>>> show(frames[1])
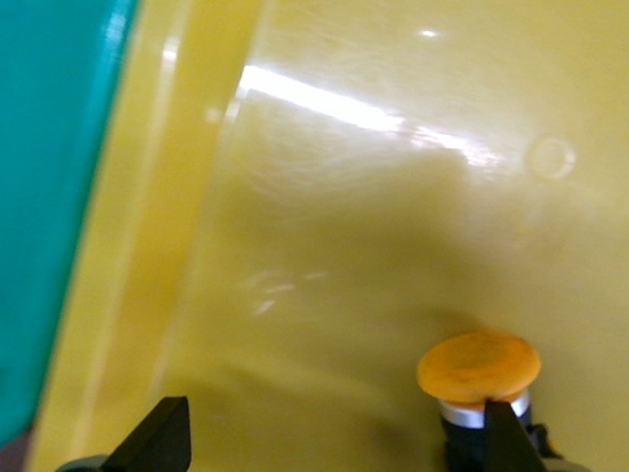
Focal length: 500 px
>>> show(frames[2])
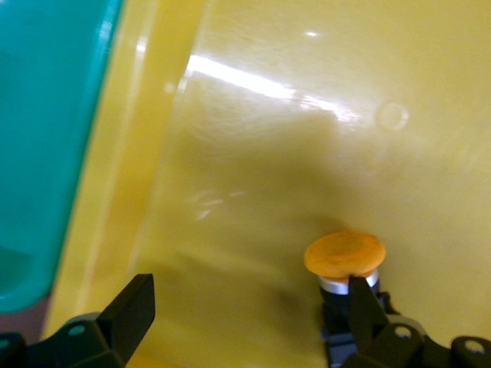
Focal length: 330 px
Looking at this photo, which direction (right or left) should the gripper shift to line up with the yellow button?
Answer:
right
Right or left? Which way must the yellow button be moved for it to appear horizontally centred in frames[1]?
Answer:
left
